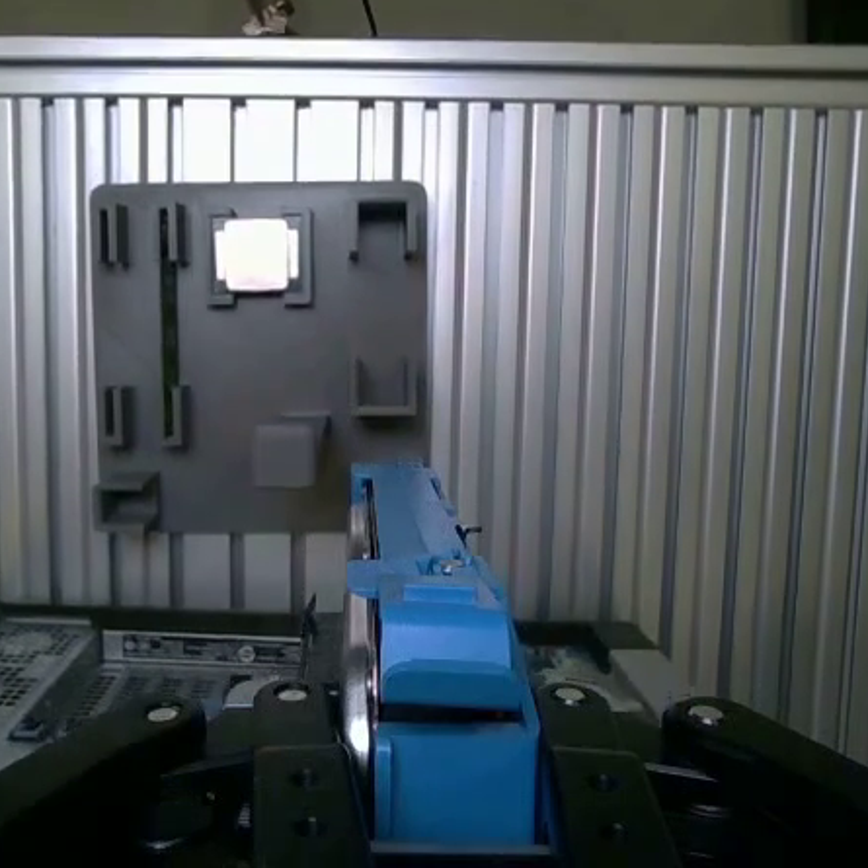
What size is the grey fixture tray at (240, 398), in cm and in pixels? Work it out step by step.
Real size ≈ 21.2 cm
Edge pixels: (258, 183), (261, 530)
Size in the image = sqrt((261 - 258)^2 + (530 - 183)^2) = 347 px
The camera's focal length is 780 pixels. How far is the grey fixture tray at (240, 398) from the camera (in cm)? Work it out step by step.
Depth = focal length * real size / size in the image = 780 * 21.2 / 347 = 47.7 cm
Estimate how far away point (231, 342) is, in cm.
47.1
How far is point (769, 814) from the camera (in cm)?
10.2
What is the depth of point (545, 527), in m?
0.487
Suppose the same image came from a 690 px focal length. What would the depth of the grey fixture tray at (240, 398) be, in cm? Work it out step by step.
Depth = focal length * real size / size in the image = 690 * 21.2 / 347 = 42.2 cm
